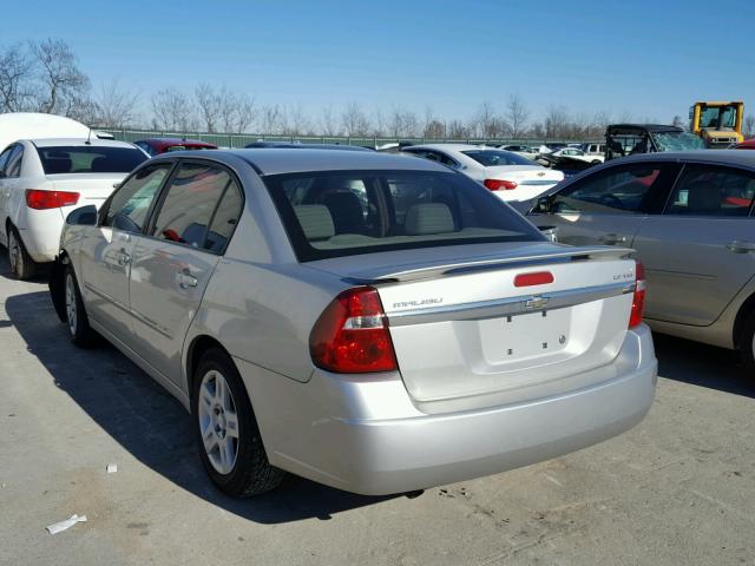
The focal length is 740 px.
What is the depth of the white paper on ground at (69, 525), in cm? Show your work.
Opposite edges: (48, 532), (85, 515)
Physical span: about 17.4 cm
Apparent span = sqrt((85 - 48)^2 + (532 - 515)^2) = 41 px
Depth = focal length * physical span / apparent span = 740 * 17.4 / 41 = 314.0 cm
